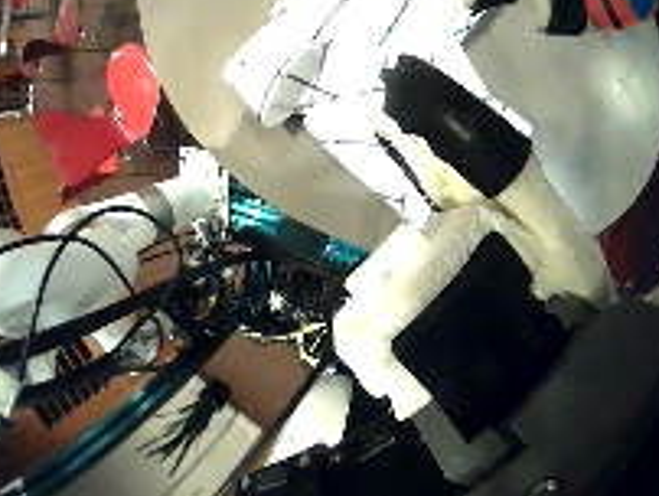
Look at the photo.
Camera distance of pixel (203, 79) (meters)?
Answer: 0.278 m.
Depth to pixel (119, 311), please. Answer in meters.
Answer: Around 0.189 m.
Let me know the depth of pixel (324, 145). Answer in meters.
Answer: 0.282 m or so.
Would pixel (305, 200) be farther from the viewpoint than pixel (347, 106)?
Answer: yes
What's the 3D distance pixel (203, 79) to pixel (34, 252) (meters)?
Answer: That's roughly 0.321 m.
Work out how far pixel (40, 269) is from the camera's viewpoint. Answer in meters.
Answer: The depth is 0.127 m.
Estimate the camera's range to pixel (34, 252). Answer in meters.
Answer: About 0.126 m.
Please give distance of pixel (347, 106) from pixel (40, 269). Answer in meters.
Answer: That's roughly 0.346 m.
